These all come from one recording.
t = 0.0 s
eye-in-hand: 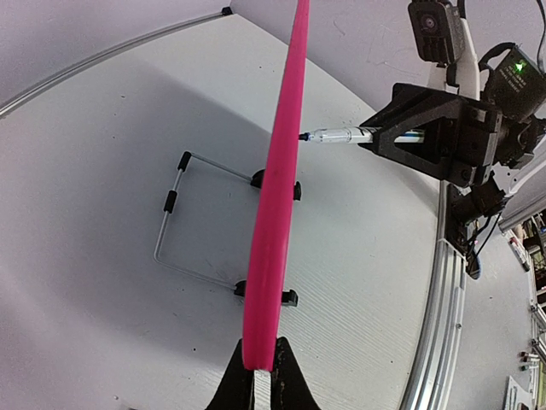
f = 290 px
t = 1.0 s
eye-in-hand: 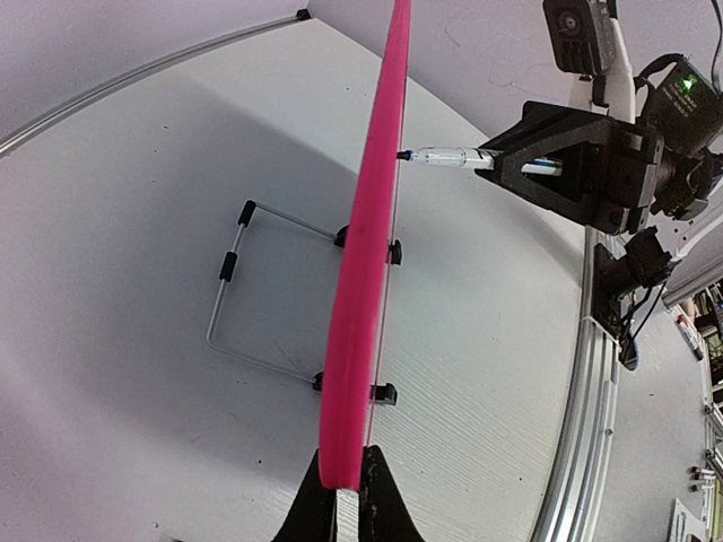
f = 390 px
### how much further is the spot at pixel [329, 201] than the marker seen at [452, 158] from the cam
0.267 m

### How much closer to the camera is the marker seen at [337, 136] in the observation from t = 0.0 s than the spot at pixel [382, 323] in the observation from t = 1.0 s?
0.209 m

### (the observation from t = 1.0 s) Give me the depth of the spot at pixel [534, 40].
0.547 m

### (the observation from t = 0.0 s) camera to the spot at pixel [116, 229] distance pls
0.296 m

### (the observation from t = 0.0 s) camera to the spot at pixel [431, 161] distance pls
0.191 m

